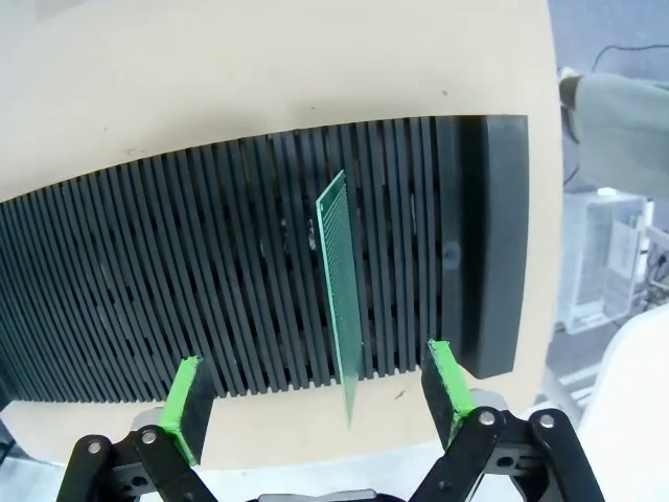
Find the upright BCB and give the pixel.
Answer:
(339, 283)

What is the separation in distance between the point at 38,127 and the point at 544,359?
463 mm

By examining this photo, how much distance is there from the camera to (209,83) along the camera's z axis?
0.207 meters

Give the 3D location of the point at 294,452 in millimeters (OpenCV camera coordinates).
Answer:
(-38, 175, 313)

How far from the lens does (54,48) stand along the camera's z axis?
0.181 metres

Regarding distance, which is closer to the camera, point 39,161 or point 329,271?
point 329,271

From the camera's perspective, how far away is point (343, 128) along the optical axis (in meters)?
0.203

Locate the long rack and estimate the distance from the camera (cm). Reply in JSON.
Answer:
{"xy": [158, 271], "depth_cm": 22.3}

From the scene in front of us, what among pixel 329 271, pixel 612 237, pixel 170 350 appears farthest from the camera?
pixel 612 237

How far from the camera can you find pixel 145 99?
0.674 ft

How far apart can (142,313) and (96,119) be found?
0.135 metres

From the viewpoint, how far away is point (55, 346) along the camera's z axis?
23.6cm

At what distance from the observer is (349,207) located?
8.69 inches

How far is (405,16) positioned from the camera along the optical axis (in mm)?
203

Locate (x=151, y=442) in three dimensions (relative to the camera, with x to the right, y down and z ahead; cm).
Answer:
(-4.9, 4.8, 8.3)

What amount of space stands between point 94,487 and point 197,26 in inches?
9.37

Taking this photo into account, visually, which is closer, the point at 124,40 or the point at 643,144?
the point at 124,40

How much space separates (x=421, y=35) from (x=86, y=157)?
0.774 ft

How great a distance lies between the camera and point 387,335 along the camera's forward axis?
0.252 meters
